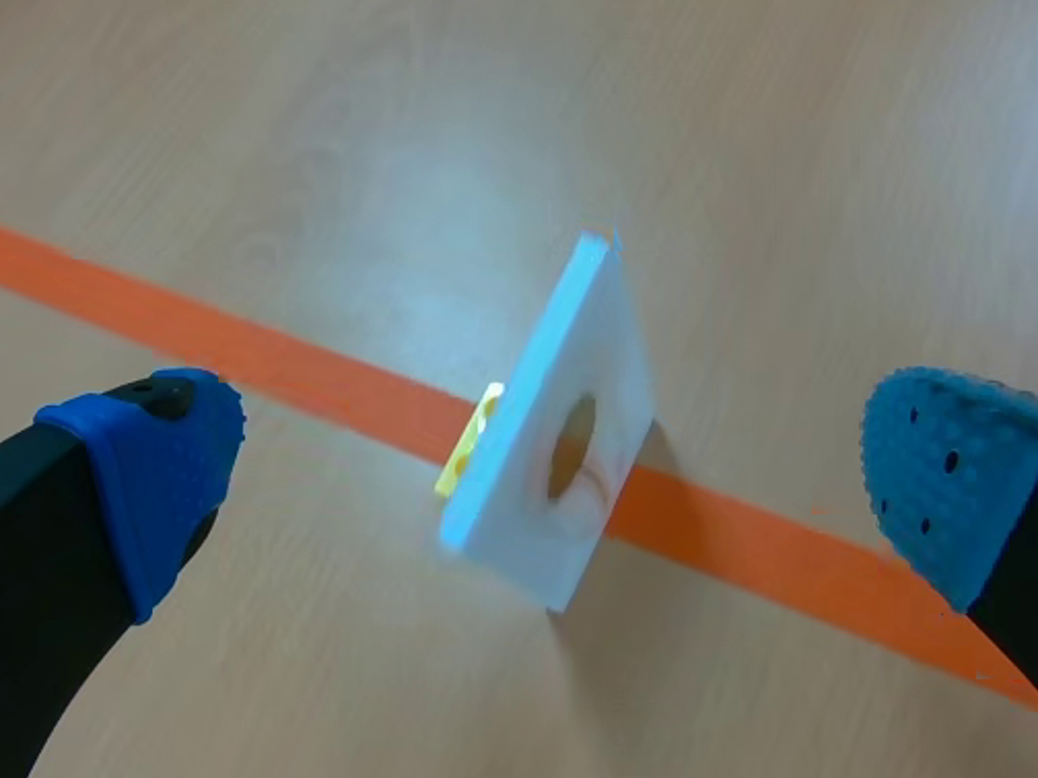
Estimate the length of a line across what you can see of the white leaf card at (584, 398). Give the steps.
Actual size ≈ 5.5 cm
Edges: (498, 570), (632, 303)
Size in pixels = √((632 - 498)² + (570 - 303)²) = 299 px
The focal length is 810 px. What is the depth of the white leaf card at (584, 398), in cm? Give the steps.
Distance = focal length · actual size / size in pixels = 810 · 5.5 / 299 = 14.9 cm
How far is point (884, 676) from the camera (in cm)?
17.1
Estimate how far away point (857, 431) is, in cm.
19.4
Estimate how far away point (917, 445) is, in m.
0.10
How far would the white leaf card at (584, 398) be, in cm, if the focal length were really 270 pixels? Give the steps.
Distance = focal length · actual size / size in pixels = 270 · 5.5 / 299 = 5.0 cm
